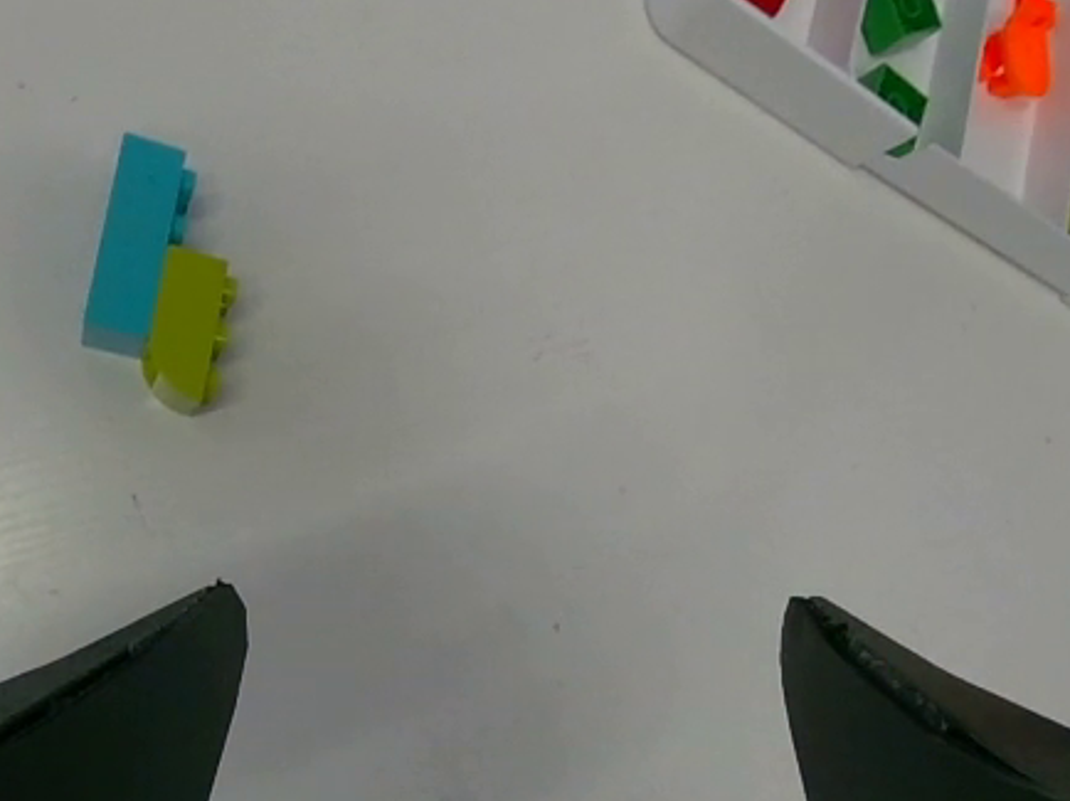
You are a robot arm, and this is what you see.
length estimate for the yellow-green brick @ (188,324) - 5.0 cm
the yellow-green brick @ (188,324) breadth - 2.3 cm
the yellow-green brick @ (188,324) camera depth - 30.4 cm
estimated 3D distance, the yellow-green brick @ (188,324) to the cyan brick @ (139,274) - 2.1 cm
